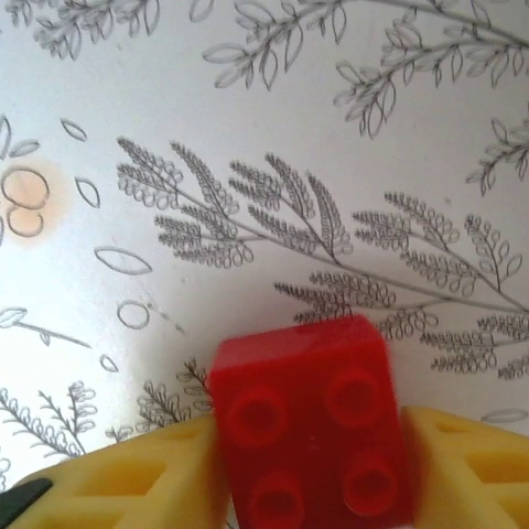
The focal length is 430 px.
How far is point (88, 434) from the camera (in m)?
0.091
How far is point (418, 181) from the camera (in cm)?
9.0
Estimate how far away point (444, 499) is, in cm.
6.3
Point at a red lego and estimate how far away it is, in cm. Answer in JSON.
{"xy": [306, 416], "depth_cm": 7.2}
